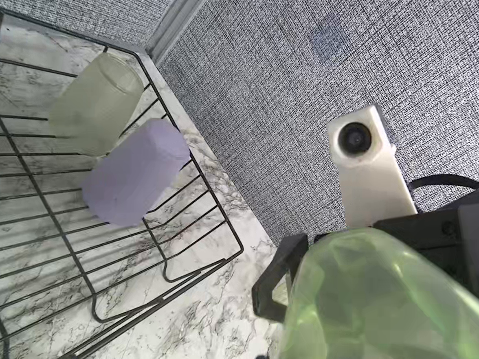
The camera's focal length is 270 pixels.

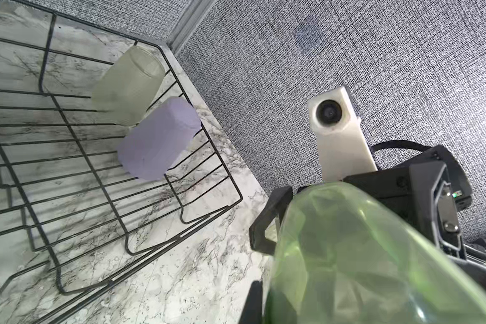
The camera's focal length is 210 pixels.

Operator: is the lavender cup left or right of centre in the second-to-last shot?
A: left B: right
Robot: A
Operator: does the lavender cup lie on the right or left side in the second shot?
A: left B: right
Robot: A
